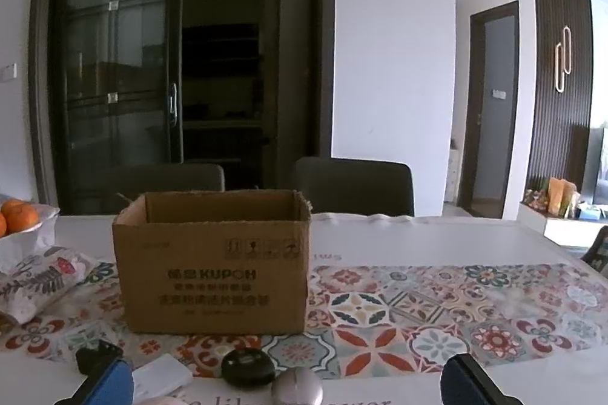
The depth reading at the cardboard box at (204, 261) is 16.3 in.
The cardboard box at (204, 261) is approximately 8.8 in in width.
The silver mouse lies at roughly 13.6 in from the camera.
